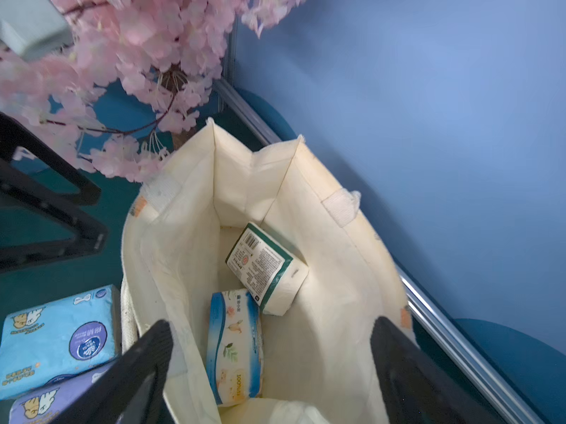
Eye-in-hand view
**Question:** How far do the fingertips need to slide left or right to match up with the blue-and-white pack seen at 61,336 (inches)? No need to be exact. Format: JSON Positive means right.
**Answer:** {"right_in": -12}

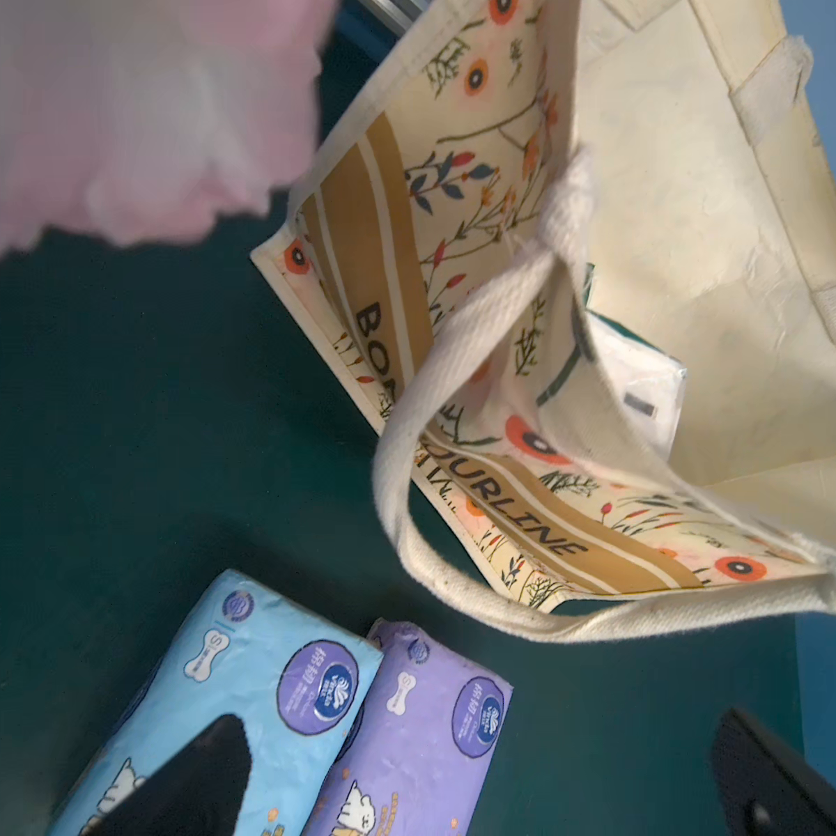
**Question:** How far do the fingertips need to slide left or right to match up with the purple tissue pack seen at 405,779 (inches)? No need to be exact. Format: JSON Use signs: + is right.
**Answer:** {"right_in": -2}

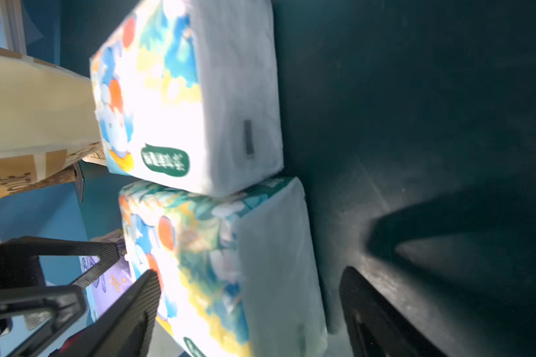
**Question:** How far do the fingertips need to slide left or right to match up with the tissue pack seen at 183,68 (inches)? No need to be exact. Format: JSON Positive means right.
**Answer:** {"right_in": -1}

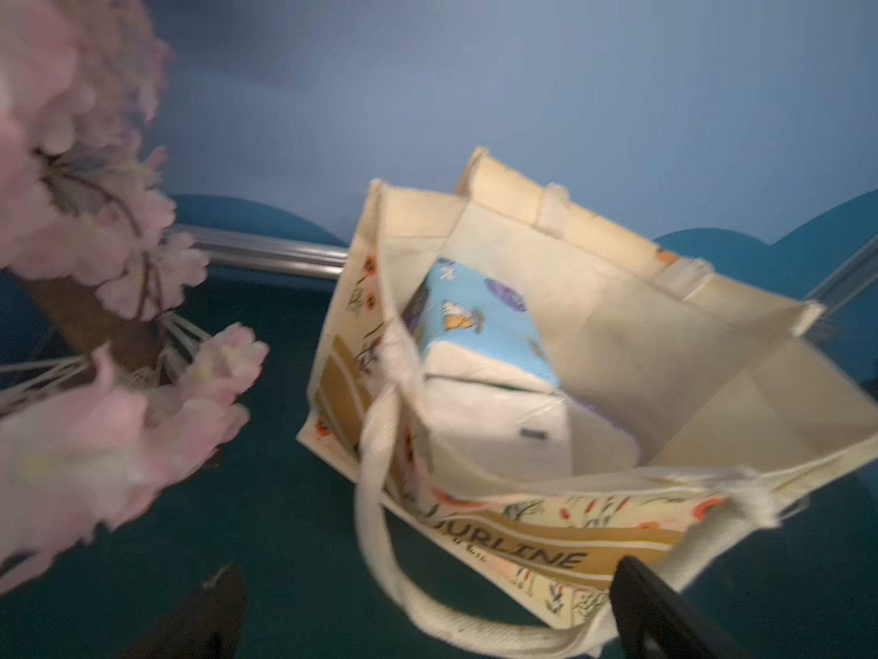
**Question:** How far do the fingertips need to slide left or right to match up with the bag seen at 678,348 (inches)? No need to be exact. Format: JSON Use signs: + is right.
**Answer:** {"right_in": 8}

